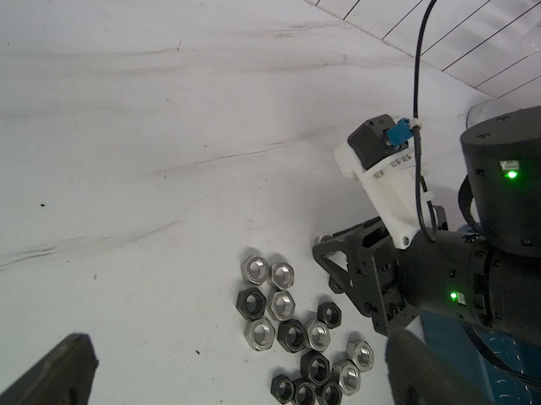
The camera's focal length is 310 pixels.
Along the tool axis, the black nut located at (250, 300) sits beyond the tool tip by 6 inches.
The along-axis distance from the fingertips to the shiny hexagonal nut located at (259, 334) works out to 5 inches.
The TCP must translate sideways to align with the shiny hexagonal nut located at (259, 334), by 1 inch to the right.
Horizontally, the black nut located at (250, 300) is offset from the gripper to the right.
